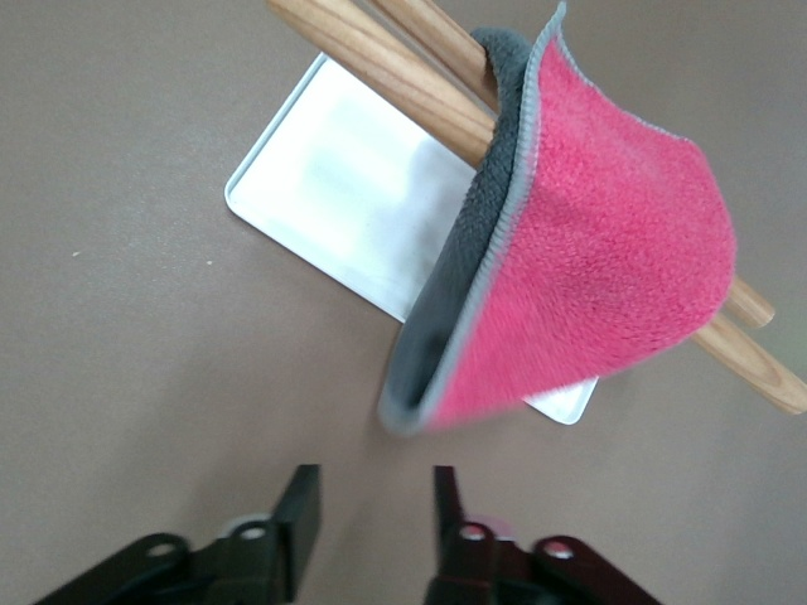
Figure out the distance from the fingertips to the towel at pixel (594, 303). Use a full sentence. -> Measured from the fingertips, the towel at pixel (594, 303) is 95 mm away.
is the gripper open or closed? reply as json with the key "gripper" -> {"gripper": "open"}
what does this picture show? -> a robot's gripper is above a brownish-grey surface where a cloth is draped over two wooden rods, with a white tray-like object underneath.
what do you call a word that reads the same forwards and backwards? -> a palindrome
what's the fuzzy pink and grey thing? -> it's a folded cloth or small towel.
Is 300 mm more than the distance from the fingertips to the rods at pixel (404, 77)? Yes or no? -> yes
